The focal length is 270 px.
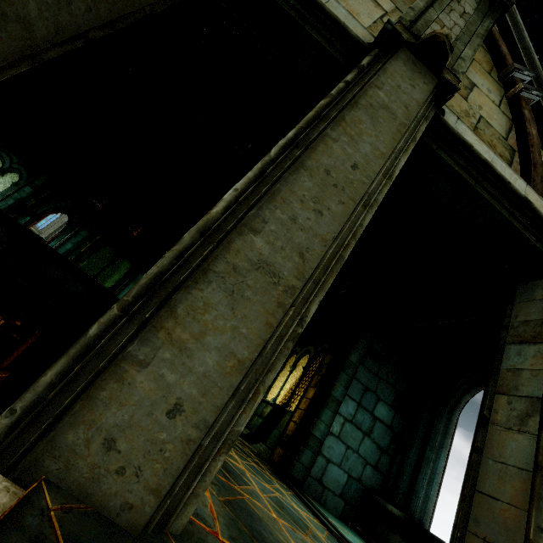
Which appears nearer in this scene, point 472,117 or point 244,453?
point 472,117

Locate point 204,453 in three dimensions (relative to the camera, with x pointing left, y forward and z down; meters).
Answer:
(0.31, 1.25, 0.84)

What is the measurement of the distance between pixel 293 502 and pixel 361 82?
5.12 metres

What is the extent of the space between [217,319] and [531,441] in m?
3.15

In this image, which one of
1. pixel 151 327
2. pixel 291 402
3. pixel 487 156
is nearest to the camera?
pixel 151 327

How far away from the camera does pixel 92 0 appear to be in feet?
6.25

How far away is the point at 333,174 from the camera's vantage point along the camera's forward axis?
1.81m

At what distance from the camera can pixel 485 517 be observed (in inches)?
93.5

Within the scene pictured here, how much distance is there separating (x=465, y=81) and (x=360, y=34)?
7.22 feet

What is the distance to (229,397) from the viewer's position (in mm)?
1259

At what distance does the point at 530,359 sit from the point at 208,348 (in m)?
3.56

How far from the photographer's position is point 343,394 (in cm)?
598

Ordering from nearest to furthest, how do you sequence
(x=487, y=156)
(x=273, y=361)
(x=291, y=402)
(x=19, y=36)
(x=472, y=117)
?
1. (x=273, y=361)
2. (x=19, y=36)
3. (x=487, y=156)
4. (x=472, y=117)
5. (x=291, y=402)

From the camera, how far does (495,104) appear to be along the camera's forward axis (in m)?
4.13

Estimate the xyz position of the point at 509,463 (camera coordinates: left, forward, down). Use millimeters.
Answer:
(-2179, 2486, 1760)

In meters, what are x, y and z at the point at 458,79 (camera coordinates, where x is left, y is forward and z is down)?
(-1.84, 2.67, -1.89)

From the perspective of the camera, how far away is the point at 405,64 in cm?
252

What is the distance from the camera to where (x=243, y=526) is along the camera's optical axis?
1.74 metres

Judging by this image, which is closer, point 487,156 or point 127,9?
point 127,9

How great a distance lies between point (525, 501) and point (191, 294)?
10.5 ft

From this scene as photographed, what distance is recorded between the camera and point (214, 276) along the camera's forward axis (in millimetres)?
1344

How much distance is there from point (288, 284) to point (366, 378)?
5730 millimetres

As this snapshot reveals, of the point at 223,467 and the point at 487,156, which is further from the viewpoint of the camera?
the point at 487,156
